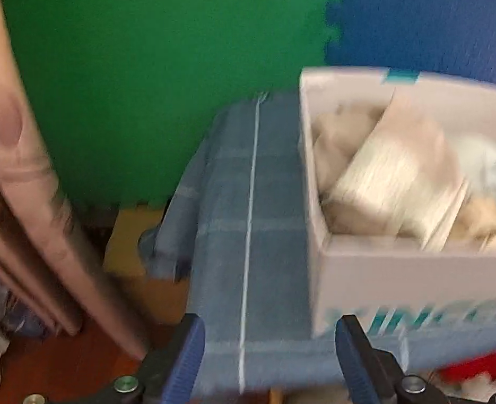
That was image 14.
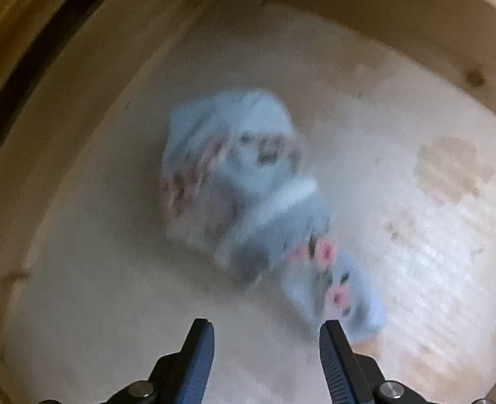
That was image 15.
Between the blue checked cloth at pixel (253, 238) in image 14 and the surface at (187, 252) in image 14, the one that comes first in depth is the blue checked cloth at pixel (253, 238) in image 14.
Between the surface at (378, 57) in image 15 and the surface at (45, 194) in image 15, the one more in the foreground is the surface at (378, 57) in image 15.
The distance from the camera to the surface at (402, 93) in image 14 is 12.3 inches.
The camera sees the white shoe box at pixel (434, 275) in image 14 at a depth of 6.6 inches.
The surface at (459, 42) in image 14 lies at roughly 15.6 inches from the camera.
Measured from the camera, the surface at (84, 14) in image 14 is 16.7 inches away.
